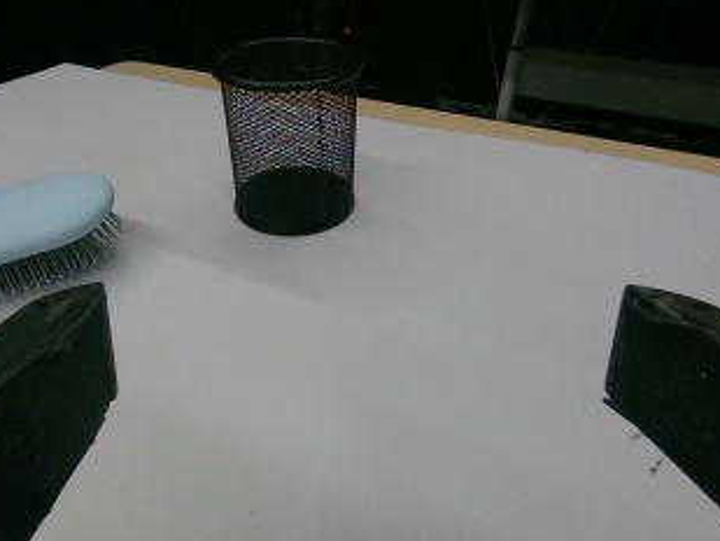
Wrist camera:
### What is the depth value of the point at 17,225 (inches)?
10.3 inches

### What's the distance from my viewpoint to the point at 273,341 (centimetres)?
24.8 centimetres

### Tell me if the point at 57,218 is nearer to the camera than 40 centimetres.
Yes

